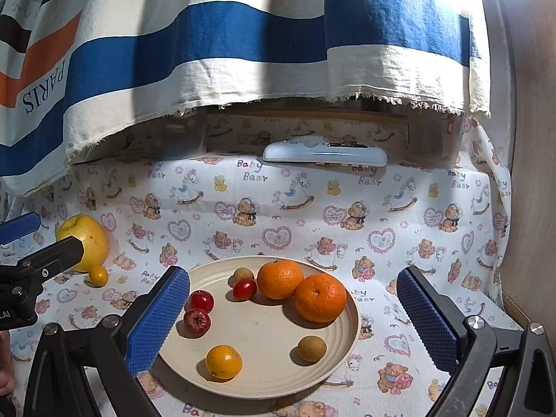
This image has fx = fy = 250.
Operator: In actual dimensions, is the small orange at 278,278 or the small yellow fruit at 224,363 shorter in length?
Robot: The small yellow fruit.
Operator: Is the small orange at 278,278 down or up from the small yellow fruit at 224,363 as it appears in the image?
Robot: Up.
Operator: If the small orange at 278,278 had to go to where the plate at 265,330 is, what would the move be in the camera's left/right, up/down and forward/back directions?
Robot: Left: 0.5 inches, then down: 1.7 inches, then back: 1.2 inches.
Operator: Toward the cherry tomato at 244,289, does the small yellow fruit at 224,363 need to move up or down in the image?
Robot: Up.
